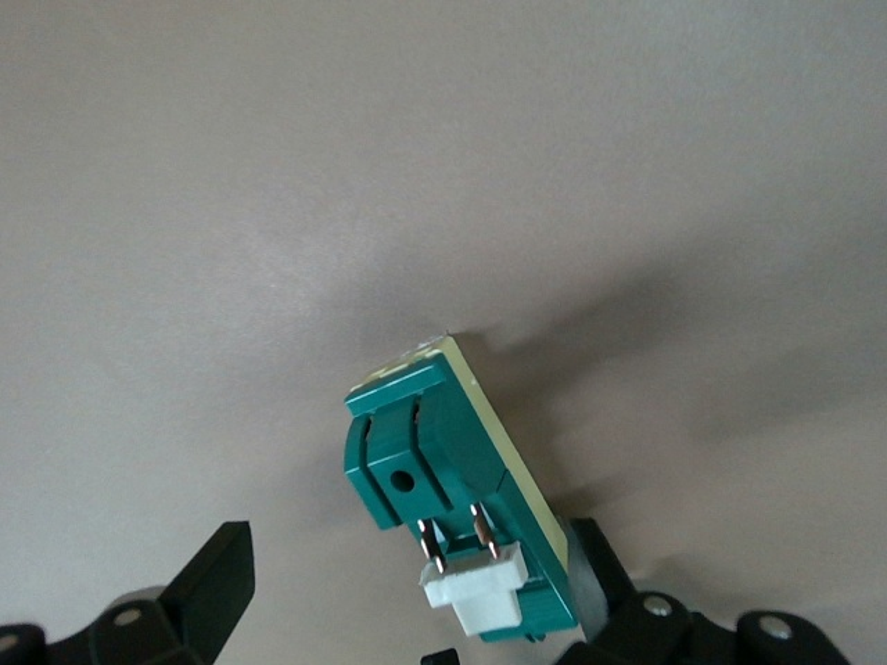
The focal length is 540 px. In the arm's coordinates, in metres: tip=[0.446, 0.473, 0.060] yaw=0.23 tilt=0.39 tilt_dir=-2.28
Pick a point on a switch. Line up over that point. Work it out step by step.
Switch: at (452, 485)
Spot straight below the gripper: (428, 500)
Error right in the image ≈ 0.008 m
Error up in the image ≈ 0.006 m
Image right, in the arm's axes = (cos(yaw), sin(yaw)) = (cos(0.23), sin(0.23)) = (0.974, 0.228)
Image up, in the arm's axes = (-sin(yaw), cos(yaw)) = (-0.228, 0.974)
Move = error right × image right + error up × image up = 0.008 × (0.974, 0.228) + 0.006 × (-0.228, 0.974) = (0.006, 0.008) m
New position = tip + move = (0.446, 0.473) + (0.006, 0.008) = (0.452, 0.481) m
Distance to move = √(0.006² + 0.008²) = 0.010 m
Already lined up (within 0.02 m)? 0.010 < 0.02, so yes
